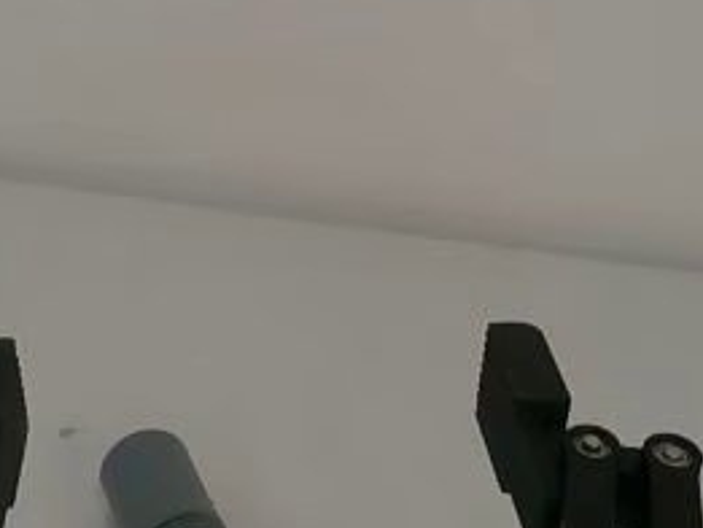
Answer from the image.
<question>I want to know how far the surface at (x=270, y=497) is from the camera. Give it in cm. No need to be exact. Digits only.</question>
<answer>32</answer>
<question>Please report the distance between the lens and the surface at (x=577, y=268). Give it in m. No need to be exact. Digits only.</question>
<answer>0.45</answer>
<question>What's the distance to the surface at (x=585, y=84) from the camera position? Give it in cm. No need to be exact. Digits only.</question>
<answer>42</answer>
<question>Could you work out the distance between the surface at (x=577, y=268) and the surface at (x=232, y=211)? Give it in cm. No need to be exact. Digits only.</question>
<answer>14</answer>
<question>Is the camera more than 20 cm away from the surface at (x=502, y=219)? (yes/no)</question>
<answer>yes</answer>
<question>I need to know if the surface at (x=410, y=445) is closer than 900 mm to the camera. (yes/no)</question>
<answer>yes</answer>
